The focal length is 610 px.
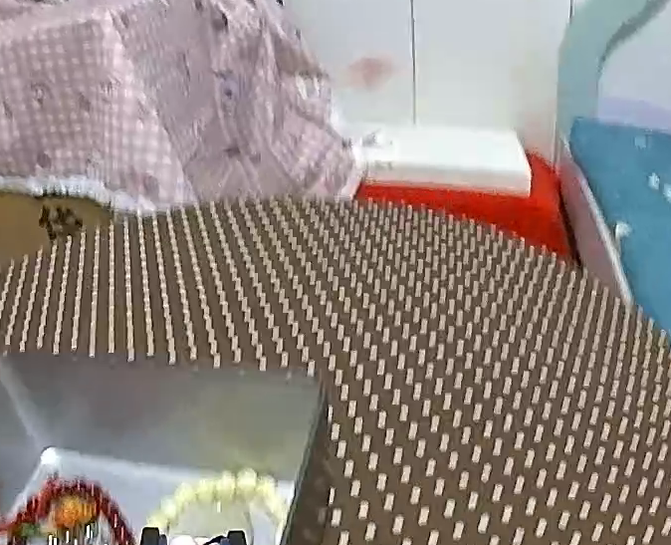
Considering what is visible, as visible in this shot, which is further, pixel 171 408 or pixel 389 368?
pixel 389 368

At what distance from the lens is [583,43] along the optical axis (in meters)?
1.391

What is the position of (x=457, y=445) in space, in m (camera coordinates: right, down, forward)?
(0.059, 0.078, 0.277)

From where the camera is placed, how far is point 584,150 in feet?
4.431

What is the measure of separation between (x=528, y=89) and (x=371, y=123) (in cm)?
43.1

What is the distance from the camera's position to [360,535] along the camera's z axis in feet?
0.772

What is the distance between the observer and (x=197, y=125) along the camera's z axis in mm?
1124

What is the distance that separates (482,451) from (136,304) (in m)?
0.234

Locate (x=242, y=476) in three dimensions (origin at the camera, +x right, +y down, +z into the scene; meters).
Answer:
(-0.038, 0.087, 0.250)

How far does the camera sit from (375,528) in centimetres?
24.1

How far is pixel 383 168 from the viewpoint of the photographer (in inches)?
54.15

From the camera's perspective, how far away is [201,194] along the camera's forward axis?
1.097 meters

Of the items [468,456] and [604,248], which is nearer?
[468,456]

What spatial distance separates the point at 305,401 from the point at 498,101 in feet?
4.868

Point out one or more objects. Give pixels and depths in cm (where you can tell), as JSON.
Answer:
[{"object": "desk", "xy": [490, 465], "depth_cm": 26.6}, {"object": "red beads", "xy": [57, 515], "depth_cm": 23.2}, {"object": "pale bracelet", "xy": [221, 495]}, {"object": "checked pink cloth", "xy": [121, 87], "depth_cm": 88.0}, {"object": "metal tin", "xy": [151, 410], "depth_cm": 24.1}]

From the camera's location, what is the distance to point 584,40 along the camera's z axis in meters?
1.385

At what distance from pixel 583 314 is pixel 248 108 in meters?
1.053

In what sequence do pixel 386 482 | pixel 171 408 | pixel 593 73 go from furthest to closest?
pixel 593 73 > pixel 386 482 > pixel 171 408
